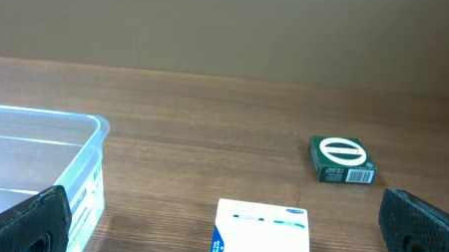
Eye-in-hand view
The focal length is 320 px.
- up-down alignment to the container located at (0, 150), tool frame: Down: 102mm.
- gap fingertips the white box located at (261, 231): 189mm.
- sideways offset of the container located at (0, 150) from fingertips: Left: 210mm.
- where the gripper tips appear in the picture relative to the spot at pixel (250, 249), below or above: Above.
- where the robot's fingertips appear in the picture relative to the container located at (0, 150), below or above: Below.
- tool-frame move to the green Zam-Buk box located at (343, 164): Right: 126mm, down: 169mm, forward: 232mm.
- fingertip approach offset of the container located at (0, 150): 163mm.
